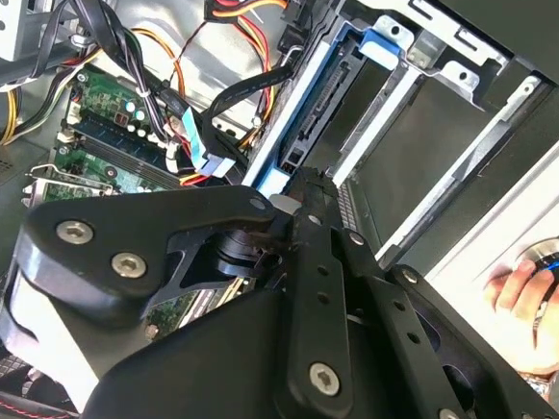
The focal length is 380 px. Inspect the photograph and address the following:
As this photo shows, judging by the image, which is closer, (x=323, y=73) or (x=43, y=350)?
(x=43, y=350)

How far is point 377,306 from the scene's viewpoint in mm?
90

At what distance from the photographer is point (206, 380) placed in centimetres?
6.0

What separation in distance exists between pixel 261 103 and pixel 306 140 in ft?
0.39

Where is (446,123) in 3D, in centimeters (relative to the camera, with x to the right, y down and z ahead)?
(10.4, -5.3, 23.5)

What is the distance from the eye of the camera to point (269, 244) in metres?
0.11

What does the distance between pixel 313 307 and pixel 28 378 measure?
357 millimetres

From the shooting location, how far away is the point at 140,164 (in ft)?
1.12

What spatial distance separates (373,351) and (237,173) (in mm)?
200

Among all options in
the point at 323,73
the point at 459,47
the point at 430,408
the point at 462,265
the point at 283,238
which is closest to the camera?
the point at 430,408

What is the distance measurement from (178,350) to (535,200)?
1.347ft

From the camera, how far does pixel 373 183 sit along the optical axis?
31.0 centimetres

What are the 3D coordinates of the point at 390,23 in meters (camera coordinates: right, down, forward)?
(0.044, -0.075, 0.152)

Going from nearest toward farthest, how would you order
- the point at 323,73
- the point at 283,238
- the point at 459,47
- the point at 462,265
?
the point at 283,238 → the point at 459,47 → the point at 323,73 → the point at 462,265

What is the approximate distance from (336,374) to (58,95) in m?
0.34

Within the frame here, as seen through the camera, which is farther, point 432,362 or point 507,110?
point 507,110

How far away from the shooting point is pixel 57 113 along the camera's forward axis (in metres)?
0.33

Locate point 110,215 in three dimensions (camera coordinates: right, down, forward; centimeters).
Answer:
(-3.5, 0.1, 7.9)

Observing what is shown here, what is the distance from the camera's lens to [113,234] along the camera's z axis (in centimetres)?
7.5

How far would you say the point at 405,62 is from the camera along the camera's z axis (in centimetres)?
16.5

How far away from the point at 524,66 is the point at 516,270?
0.31 metres

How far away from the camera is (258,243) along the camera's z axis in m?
0.11

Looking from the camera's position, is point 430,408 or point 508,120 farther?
point 508,120
